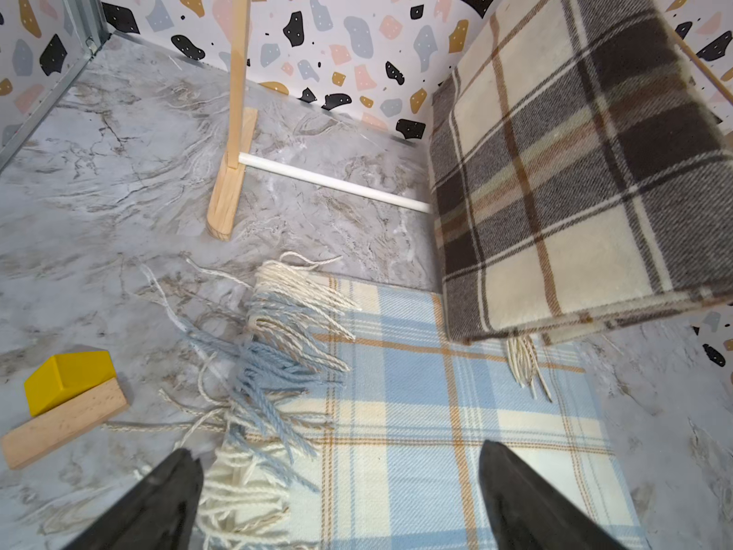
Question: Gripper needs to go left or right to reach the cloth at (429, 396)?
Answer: right

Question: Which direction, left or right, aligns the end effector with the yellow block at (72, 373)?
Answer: left

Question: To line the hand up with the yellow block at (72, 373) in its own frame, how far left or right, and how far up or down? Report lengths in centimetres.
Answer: 20.6 centimetres to the left and 7.4 centimetres down

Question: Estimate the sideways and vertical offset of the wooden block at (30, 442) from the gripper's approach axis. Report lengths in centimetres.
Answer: 22.0 centimetres to the left and 10.1 centimetres down

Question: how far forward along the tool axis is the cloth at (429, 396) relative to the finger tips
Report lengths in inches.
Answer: around 7.4 inches

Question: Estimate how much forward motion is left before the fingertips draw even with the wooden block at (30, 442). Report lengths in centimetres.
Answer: around 8.5 centimetres

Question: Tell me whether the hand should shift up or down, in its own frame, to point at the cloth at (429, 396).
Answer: down

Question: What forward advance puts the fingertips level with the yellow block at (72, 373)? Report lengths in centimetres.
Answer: around 12.1 centimetres

